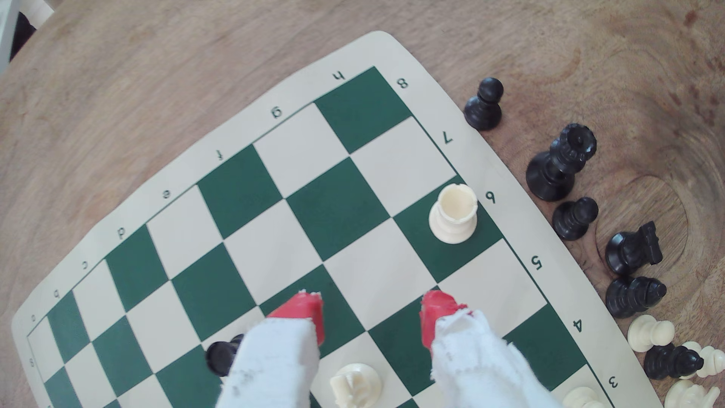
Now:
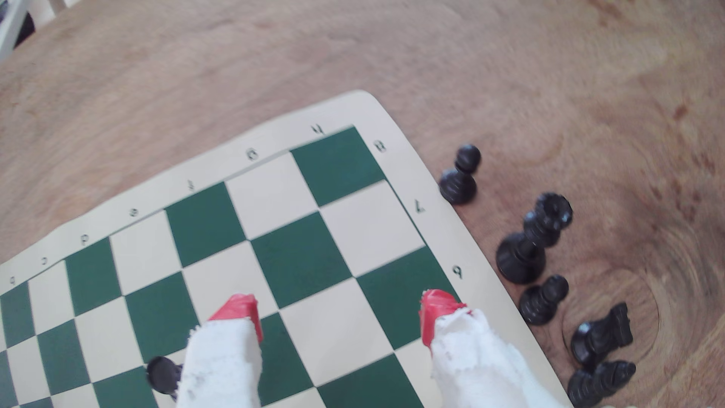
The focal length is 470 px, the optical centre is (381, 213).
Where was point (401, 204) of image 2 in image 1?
[429, 137]
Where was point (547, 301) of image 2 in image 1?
[579, 222]
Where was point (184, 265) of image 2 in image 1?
[224, 236]
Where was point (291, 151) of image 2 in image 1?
[314, 102]
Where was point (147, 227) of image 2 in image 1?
[182, 206]
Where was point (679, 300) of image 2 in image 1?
[709, 208]
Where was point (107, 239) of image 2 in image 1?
[144, 227]
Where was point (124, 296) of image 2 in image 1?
[170, 280]
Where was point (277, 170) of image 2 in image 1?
[303, 123]
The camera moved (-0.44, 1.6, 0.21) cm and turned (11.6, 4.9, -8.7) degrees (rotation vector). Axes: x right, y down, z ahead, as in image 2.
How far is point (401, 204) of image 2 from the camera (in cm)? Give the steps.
Match in image 1: (429, 137)
Lens distortion: small
Corrected for the turn = (429, 137) rotated by (-11.6, -4.9, 8.7) degrees = (392, 238)
Parallax in y = 238 - 204 = 34 px
Pixels from centre = 238 - 213 = 25 px
Depth = (focal length * move down - pixels from centre * move ahead) / parallax = (470 * 1.6 - 25 * 0.21) / 34 = (752 - 5.25) / 34 = 746.75 / 34 = 22.0 cm
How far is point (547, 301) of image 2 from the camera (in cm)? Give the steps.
Match in image 1: (579, 222)
Lens distortion: too large to triangulate
Depth ~ 18.1 cm
